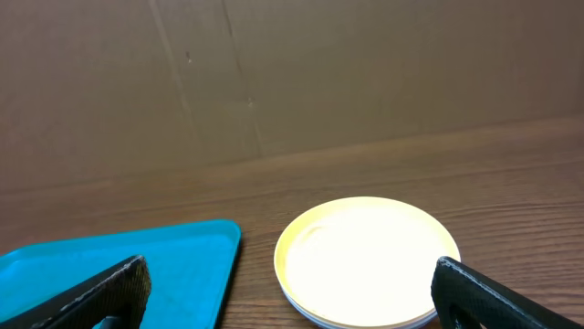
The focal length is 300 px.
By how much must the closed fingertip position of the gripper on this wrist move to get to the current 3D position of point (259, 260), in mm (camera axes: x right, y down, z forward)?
(-37, 85, 274)

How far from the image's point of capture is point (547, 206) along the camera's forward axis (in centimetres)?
34.5

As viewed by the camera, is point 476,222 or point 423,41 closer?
point 476,222

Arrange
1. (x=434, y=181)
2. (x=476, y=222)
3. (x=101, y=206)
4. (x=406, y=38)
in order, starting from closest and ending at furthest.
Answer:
(x=476, y=222) → (x=434, y=181) → (x=406, y=38) → (x=101, y=206)

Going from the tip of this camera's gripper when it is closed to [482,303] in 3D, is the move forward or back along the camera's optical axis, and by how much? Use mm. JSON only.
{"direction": "back", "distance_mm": 24}

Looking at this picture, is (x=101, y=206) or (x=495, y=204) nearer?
(x=495, y=204)

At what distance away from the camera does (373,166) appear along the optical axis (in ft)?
1.689

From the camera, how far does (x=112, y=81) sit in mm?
611

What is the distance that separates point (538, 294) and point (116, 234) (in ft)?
1.721

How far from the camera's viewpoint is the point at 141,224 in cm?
51.1

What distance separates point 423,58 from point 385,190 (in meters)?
0.260

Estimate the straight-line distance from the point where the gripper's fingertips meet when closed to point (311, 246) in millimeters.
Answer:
276

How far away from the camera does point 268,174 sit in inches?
22.73

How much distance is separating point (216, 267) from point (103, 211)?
1.186ft

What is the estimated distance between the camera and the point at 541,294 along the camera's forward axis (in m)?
0.254

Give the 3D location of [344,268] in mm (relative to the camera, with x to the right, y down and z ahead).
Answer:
(60, 115, 324)

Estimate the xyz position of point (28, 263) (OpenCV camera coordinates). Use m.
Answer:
(-0.420, 0.161, 0.472)

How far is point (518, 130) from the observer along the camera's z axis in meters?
0.520

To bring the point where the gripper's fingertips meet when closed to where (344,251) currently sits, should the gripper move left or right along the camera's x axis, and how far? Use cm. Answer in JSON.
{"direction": "right", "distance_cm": 6.5}

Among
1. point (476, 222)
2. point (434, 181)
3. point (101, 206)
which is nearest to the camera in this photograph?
point (476, 222)

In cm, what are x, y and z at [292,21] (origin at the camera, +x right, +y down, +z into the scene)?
(0.5, -25.1, 52.3)

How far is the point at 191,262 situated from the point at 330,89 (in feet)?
1.273

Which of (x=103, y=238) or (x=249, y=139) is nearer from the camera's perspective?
(x=103, y=238)

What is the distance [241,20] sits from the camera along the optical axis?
532mm

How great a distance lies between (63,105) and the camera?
648 mm

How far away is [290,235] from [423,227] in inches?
6.08

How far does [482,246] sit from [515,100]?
0.366m
